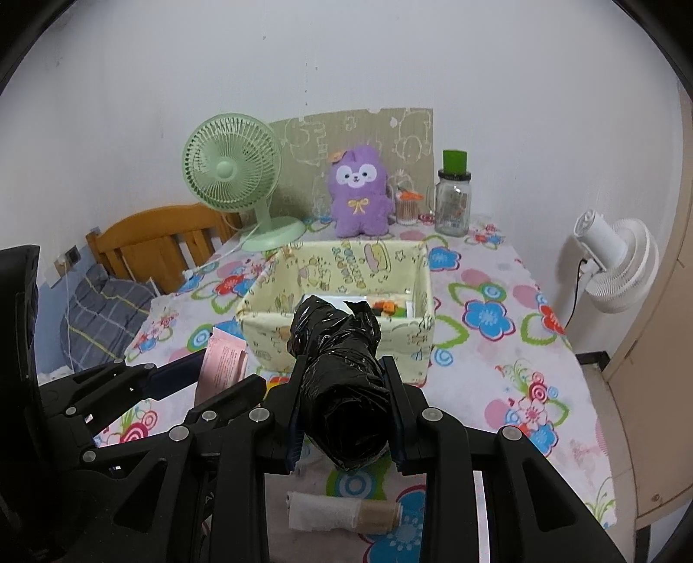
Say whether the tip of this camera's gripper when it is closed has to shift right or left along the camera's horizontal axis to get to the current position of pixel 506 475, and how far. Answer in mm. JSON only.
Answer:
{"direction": "right", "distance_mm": 41}

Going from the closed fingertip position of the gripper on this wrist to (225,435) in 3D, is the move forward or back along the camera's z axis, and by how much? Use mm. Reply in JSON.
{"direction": "back", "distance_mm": 64}

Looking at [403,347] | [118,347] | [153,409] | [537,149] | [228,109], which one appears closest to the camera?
[403,347]

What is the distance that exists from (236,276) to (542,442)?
1.876ft

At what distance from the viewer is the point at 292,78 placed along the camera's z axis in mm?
483

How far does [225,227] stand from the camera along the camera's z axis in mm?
725

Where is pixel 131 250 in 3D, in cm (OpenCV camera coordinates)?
(-90.4, -19.8, 85.3)

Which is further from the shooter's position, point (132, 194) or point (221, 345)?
point (132, 194)

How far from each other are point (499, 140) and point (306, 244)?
0.556m

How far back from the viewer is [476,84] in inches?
16.60

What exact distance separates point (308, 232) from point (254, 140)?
275 mm

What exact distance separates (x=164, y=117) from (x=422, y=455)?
3.183ft

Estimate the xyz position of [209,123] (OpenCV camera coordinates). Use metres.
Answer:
(-0.256, -0.329, 0.381)

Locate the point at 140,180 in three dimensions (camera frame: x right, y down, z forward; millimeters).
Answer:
(-745, -422, 691)

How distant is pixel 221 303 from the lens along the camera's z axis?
0.444 meters

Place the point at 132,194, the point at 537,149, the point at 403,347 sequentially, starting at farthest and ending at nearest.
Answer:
the point at 132,194
the point at 537,149
the point at 403,347

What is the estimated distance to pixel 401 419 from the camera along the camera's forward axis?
0.076 meters

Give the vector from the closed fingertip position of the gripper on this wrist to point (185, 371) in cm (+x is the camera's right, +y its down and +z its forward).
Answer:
(-9.9, 1.0, 1.0)

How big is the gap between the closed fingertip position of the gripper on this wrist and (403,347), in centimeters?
12.1

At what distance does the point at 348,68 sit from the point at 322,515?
774 mm

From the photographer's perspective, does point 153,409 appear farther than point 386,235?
No

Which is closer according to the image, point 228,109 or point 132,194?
point 228,109

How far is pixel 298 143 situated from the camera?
1.958ft

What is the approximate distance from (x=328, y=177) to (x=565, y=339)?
57.6cm

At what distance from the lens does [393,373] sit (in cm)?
10.1

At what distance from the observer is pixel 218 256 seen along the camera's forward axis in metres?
0.603

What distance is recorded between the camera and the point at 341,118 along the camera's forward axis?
54.2 cm
